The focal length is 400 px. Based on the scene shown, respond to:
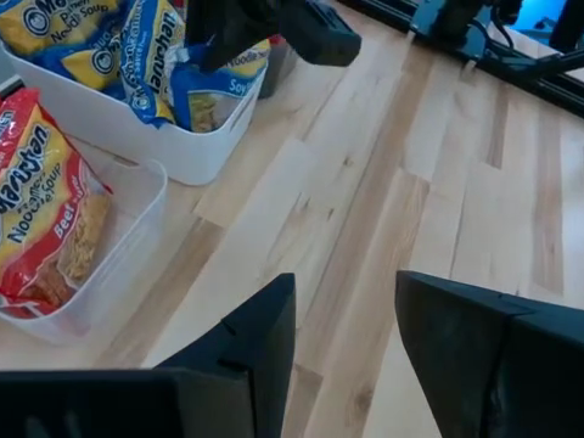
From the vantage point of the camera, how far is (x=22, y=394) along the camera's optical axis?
0.118 feet

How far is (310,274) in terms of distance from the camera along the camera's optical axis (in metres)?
0.37

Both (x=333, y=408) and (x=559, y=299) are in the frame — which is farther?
(x=559, y=299)

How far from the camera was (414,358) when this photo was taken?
89 millimetres

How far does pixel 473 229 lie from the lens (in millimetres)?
443

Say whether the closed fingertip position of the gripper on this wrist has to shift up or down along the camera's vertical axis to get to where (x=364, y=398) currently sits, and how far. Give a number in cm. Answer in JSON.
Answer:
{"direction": "down", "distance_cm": 12.6}

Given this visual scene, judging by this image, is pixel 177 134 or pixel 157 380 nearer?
pixel 157 380

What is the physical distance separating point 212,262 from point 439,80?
17.98 inches

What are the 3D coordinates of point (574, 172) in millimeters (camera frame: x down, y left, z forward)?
(-68, -410, 548)

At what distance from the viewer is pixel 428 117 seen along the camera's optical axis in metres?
0.54

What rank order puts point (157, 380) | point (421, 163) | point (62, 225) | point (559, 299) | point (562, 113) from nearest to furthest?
point (157, 380) < point (62, 225) < point (559, 299) < point (421, 163) < point (562, 113)

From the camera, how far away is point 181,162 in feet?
1.16

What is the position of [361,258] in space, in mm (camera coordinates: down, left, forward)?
(39, -70, 389)

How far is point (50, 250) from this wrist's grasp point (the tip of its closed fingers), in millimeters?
237

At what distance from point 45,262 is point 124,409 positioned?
0.882ft

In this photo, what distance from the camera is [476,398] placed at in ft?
0.21

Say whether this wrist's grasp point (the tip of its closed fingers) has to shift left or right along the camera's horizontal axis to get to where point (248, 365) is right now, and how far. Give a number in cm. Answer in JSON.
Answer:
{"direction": "left", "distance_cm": 2.1}

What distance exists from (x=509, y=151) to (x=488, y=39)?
231 mm

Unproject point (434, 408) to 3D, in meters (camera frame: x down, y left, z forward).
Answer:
(0.040, -0.030, 0.080)

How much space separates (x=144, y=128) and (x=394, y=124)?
1.046 ft

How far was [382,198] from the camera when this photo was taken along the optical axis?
1.435ft

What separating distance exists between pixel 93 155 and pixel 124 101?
0.07 m

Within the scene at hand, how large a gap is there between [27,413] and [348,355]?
0.32 m

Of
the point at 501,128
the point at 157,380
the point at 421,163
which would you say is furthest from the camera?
the point at 501,128

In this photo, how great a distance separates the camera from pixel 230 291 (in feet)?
1.12

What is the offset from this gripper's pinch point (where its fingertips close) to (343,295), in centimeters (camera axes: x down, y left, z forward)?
(5.0, -3.3, 25.4)
